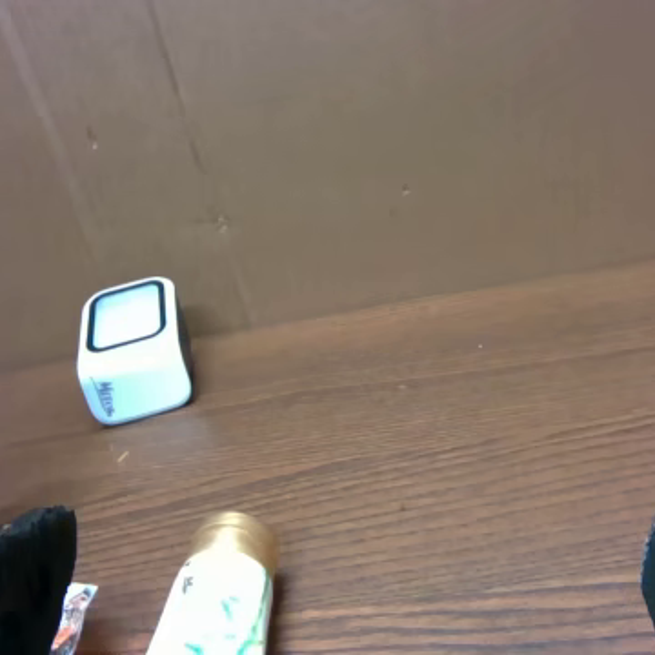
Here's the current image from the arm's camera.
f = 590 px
What's the left-right and up-down distance between where the gripper is pointing and the tube, in cm? Answer: left 6.3, then down 15.8
If the hand keeps moving straight where it points, how far until the fingertips are level with the tube, in cm? Answer: 11.6
